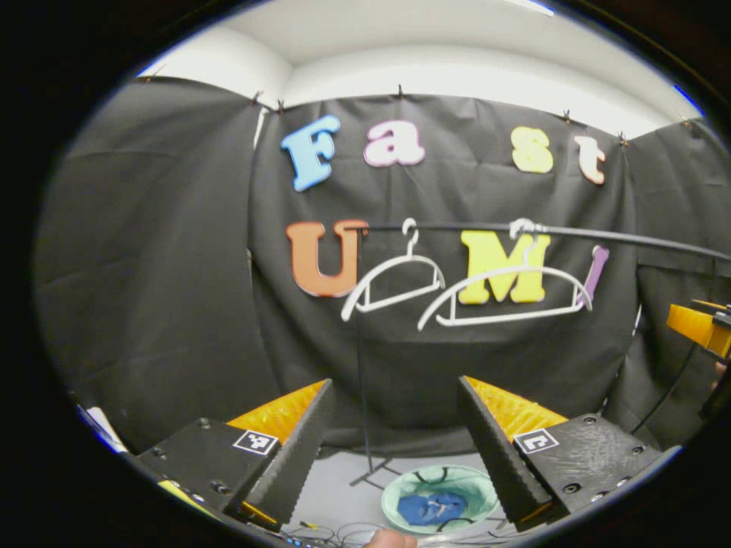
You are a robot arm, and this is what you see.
How far into the scene is the surface at [289, 263], counting from the camera? A rough figure will do.
Answer: 86 cm
Compute the depth of the surface at [253, 291] in camera coordinates. A rough figure will do.
Answer: 85 cm
Say how far the surface at [336, 134] is from the surface at [333, 243]. A rough figure will do.
Answer: 47 cm
Give me the range from the camera to the surface at [439, 394]. A rough figure will do.
Answer: 86 cm
Find the distance between the surface at [439, 394] and the surface at [295, 148]. A rough figure will do.
Answer: 125 cm
I'd like to know the distance between the surface at [289, 263] and the surface at [253, 291]. A rough figure will do.
Answer: 19 cm
